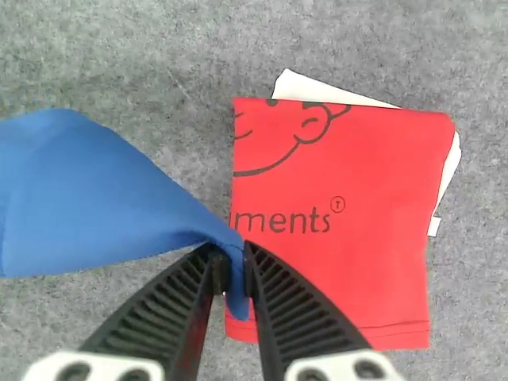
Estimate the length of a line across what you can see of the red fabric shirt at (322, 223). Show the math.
Actual size ≈ 13.6 cm
Edges: (230, 215), (426, 232)
Size in pixels = √((426 − 230)² + (232 − 215)²) = 197 px
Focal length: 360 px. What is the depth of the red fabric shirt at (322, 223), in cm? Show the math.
Depth = focal length × actual size / size in pixels = 360 × 13.6 / 197 = 24.9 cm
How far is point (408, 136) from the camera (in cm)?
24.0
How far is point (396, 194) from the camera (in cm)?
24.6
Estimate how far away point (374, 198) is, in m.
0.248
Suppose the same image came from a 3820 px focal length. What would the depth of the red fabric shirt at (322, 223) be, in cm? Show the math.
Depth = focal length × actual size / size in pixels = 3820 × 13.6 / 197 = 263.7 cm
